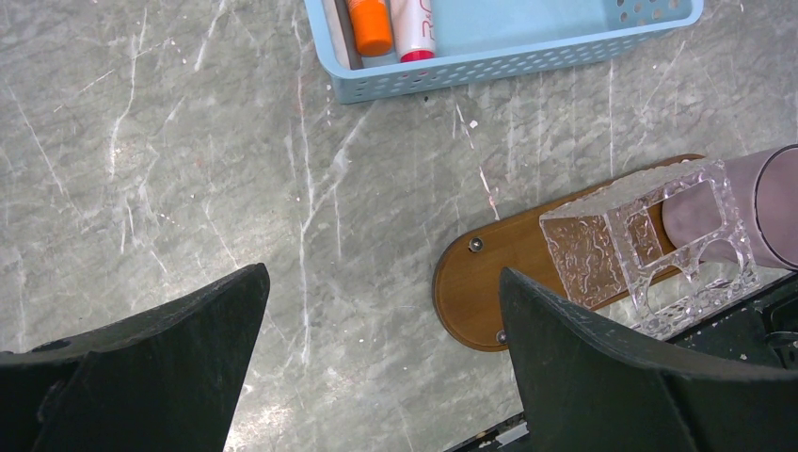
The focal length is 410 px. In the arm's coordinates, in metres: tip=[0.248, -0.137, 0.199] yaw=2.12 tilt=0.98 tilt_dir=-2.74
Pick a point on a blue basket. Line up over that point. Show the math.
Blue basket: pixel (580, 41)
Where the gripper would land: (341, 267)
Error right in the image ≈ 0.160 m
Error up in the image ≈ 0.165 m
Image right, in the arm's axes = (cos(yaw), sin(yaw)) = (cos(2.12), sin(2.12)) = (-0.522, 0.853)
Image up, in the arm's axes = (-sin(yaw), cos(yaw)) = (-0.853, -0.522)
Move = error right × image right + error up × image up = 0.160 × (-0.522, 0.853) + 0.165 × (-0.853, -0.522) = (-0.224, 0.050) m
Target = tip + move = (0.248, -0.137) + (-0.224, 0.050) = (0.024, -0.087) m
Distance to move = √((-0.224)² + 0.050²) = 0.230 m
Lined up before moving (within 0.02 m)? 0.230 ≥ 0.02, so no
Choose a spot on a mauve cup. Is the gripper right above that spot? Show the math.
Mauve cup: pixel (763, 173)
Where the gripper would land: (341, 267)
Error right in the image ≈ 0.280 m
Error up in the image ≈ 0.070 m
Image right, in the arm's axes = (cos(yaw), sin(yaw)) = (cos(2.12), sin(2.12)) = (-0.522, 0.853)
Image up, in the arm's axes = (-sin(yaw), cos(yaw)) = (-0.853, -0.522)
Move = error right × image right + error up × image up = 0.280 × (-0.522, 0.853) + 0.070 × (-0.853, -0.522) = (-0.206, 0.202) m
Target = tip + move = (0.248, -0.137) + (-0.206, 0.202) = (0.042, 0.065) m
Distance to move = √((-0.206)² + 0.202²) = 0.289 m
Lined up (within 0.02 m)? 0.289 ≥ 0.02, so no
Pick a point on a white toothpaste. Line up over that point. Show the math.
White toothpaste: pixel (414, 30)
Where the gripper would land: (341, 267)
Error right in the image ≈ 0.048 m
Error up in the image ≈ 0.184 m
Image right, in the arm's axes = (cos(yaw), sin(yaw)) = (cos(2.12), sin(2.12)) = (-0.522, 0.853)
Image up, in the arm's axes = (-sin(yaw), cos(yaw)) = (-0.853, -0.522)
Move = error right × image right + error up × image up = 0.048 × (-0.522, 0.853) + 0.184 × (-0.853, -0.522) = (-0.182, -0.055) m
Target = tip + move = (0.248, -0.137) + (-0.182, -0.055) = (0.066, -0.192) m
Distance to move = √((-0.182)² + (-0.055)²) = 0.190 m
Lined up before moving (within 0.02 m)? 0.190 ≥ 0.02, so no
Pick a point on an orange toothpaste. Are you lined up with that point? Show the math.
Orange toothpaste: pixel (370, 41)
Where the gripper would land: (341, 267)
Error right in the image ≈ 0.015 m
Error up in the image ≈ 0.176 m
Image right, in the arm's axes = (cos(yaw), sin(yaw)) = (cos(2.12), sin(2.12)) = (-0.522, 0.853)
Image up, in the arm's axes = (-sin(yaw), cos(yaw)) = (-0.853, -0.522)
Move = error right × image right + error up × image up = 0.015 × (-0.522, 0.853) + 0.176 × (-0.853, -0.522) = (-0.158, -0.079) m
Target = tip + move = (0.248, -0.137) + (-0.158, -0.079) = (0.090, -0.216) m
Distance to move = √((-0.158)² + (-0.079)²) = 0.177 m
Lined up (within 0.02 m)? 0.177 ≥ 0.02, so no
